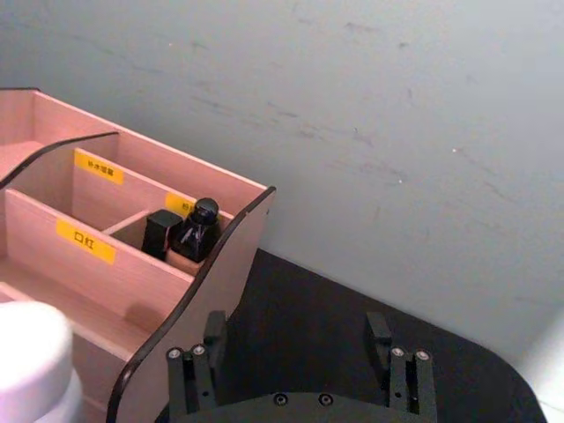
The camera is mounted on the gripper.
distance camera to the spot at pixel (462, 246) ... 40.1cm.
depth to the spot at pixel (415, 131) ... 37.2cm.
closest to lens, the spot at pixel (137, 315) or the spot at pixel (445, 249) ... The spot at pixel (137, 315).
depth at the spot at pixel (432, 149) ... 37.3cm.
depth reading for the spot at pixel (312, 17) ... 36.2cm.
